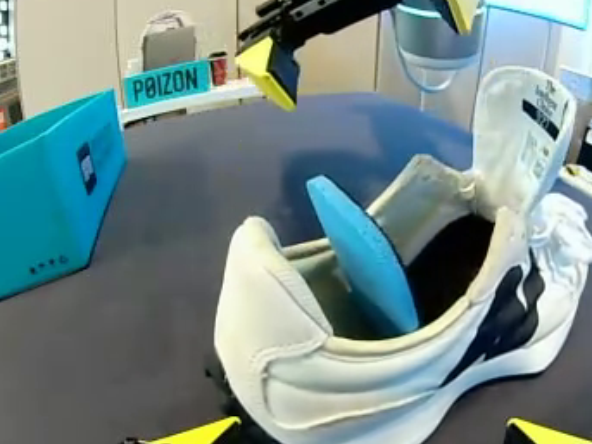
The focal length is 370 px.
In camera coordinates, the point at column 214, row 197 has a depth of 436mm.
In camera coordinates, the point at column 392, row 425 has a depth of 137mm.
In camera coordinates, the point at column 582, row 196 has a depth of 408mm.
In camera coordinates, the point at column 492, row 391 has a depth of 175mm.
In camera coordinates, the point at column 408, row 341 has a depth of 113mm.
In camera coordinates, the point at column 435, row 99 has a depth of 2285mm.
